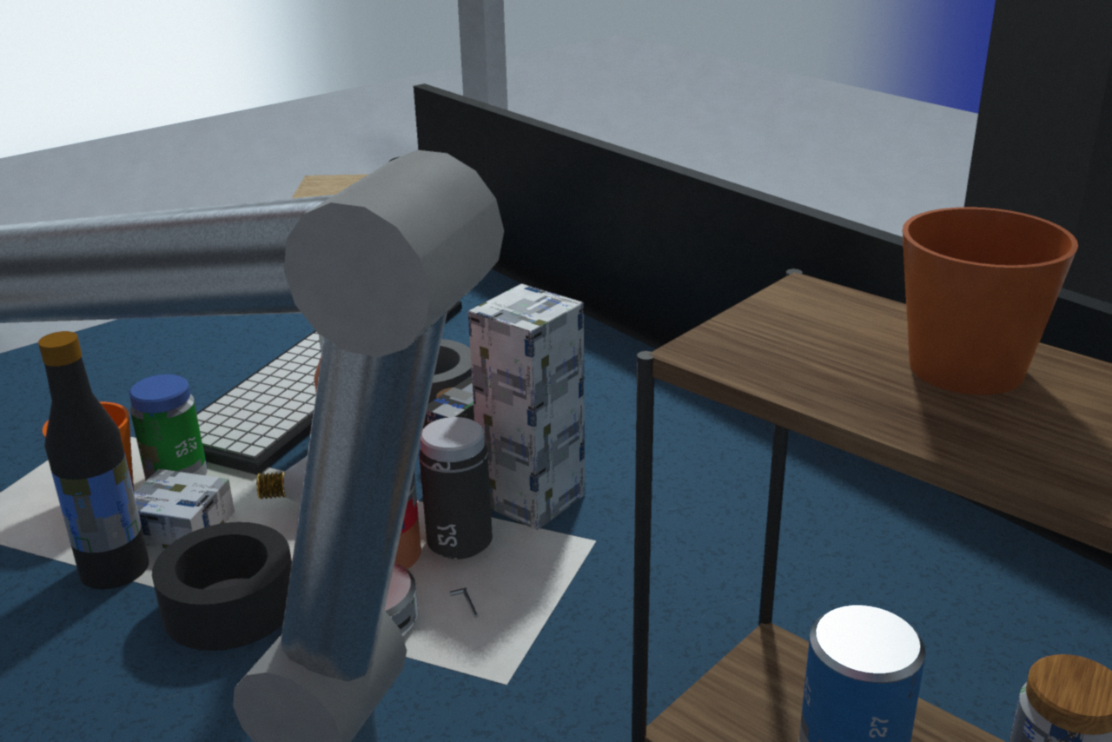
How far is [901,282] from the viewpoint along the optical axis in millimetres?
1117

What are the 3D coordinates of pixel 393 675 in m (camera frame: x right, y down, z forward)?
(-0.102, 0.192, 0.724)

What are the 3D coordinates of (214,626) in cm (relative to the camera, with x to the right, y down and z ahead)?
(-27.6, 20.6, 92.9)

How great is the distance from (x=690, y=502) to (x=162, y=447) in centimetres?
51.5

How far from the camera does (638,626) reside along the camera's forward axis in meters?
0.78

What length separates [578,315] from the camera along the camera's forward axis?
1032 millimetres

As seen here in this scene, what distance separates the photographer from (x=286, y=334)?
57.64 inches

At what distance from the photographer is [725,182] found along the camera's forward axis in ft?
4.20

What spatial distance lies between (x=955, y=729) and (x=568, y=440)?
41.8 centimetres

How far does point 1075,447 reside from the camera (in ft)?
1.93

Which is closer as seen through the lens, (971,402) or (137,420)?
(971,402)

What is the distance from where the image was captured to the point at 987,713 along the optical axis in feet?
2.83

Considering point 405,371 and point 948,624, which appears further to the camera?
point 948,624

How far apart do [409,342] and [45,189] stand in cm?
467.9

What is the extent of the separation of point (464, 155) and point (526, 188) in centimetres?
14.3

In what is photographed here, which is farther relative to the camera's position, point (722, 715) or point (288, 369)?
point (288, 369)

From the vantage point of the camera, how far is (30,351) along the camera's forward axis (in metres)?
1.44
